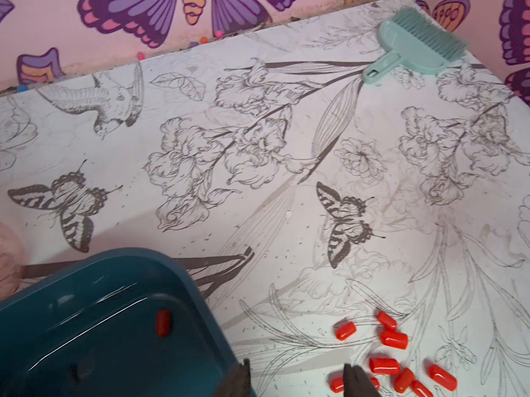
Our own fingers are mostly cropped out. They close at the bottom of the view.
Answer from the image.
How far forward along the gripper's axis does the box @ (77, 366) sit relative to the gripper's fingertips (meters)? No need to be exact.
0.07m
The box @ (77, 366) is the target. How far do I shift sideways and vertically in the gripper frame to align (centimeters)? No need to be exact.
16cm left and 9cm down
